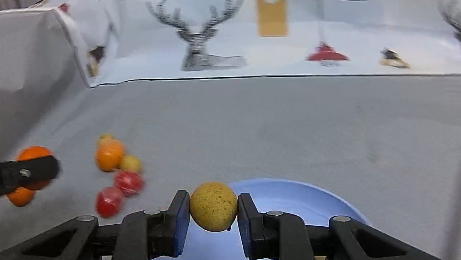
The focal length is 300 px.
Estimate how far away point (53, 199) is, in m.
0.33
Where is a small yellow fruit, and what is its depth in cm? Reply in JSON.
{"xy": [213, 201], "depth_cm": 13.2}
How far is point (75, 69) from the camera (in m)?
0.52
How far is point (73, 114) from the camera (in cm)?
48.2
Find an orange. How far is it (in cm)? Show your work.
Position in the image: (110, 151)
Edge pixels: (101, 170), (116, 139)
Size in the image = √((116 - 101)² + (170 - 139)²) = 34 px
Real size ≈ 4.3 cm
Distance from the camera = focal length · real size / size in the image = 300 · 4.3 / 34 = 37.9 cm
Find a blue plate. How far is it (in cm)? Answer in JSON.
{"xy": [211, 258], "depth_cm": 26.0}
